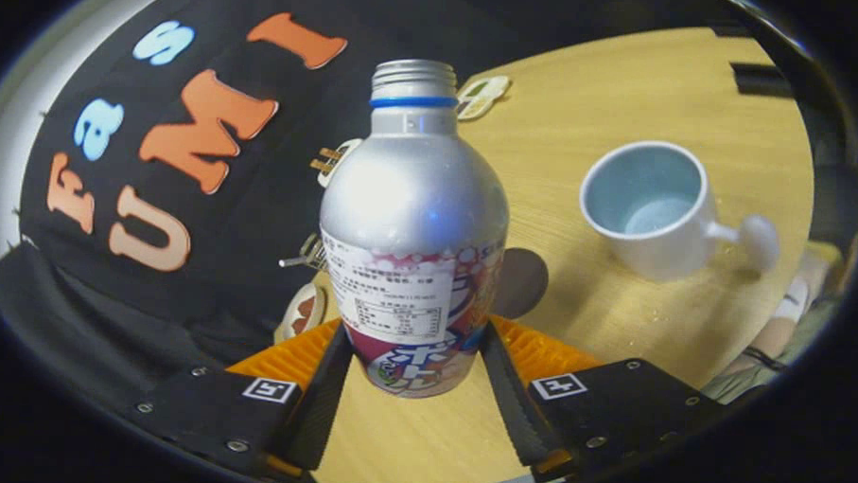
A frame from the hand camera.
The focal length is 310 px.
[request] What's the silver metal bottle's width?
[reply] About 5.7 cm across.
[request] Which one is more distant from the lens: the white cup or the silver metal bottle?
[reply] The white cup is the more distant one.
